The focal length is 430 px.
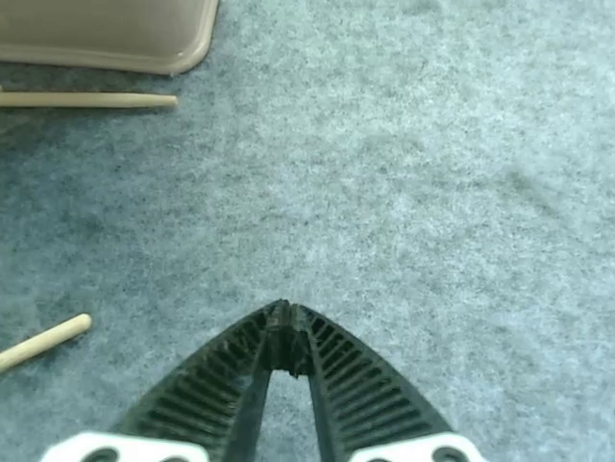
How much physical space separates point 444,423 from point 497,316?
0.280ft

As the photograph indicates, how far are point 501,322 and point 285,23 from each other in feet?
0.523

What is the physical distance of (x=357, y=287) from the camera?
15.7cm

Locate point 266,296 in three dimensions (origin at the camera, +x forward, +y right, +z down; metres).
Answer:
(0.153, -0.018, 0.023)

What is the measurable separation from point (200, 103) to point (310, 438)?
0.136 metres

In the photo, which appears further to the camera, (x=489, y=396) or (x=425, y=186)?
(x=425, y=186)

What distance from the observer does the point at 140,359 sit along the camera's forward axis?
14.4 centimetres

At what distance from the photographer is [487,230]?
168 mm

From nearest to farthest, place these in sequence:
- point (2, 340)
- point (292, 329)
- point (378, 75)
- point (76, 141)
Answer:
point (292, 329) → point (2, 340) → point (76, 141) → point (378, 75)

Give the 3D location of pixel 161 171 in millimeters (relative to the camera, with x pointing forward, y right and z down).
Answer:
(169, -61, -23)

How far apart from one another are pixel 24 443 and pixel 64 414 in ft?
0.046

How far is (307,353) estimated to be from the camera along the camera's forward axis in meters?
0.106

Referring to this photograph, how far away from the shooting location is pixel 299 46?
19.7 cm

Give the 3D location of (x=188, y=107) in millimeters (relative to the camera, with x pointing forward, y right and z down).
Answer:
(182, -54, -52)

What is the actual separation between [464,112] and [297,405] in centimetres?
13.7

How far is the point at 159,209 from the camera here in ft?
0.533

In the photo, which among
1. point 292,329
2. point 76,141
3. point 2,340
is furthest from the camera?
point 76,141

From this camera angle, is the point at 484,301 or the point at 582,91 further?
the point at 582,91

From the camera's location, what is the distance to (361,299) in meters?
0.156

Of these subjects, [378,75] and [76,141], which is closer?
[76,141]

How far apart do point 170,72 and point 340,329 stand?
0.454 ft

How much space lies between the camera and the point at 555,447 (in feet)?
0.463

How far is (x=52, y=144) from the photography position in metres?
0.171
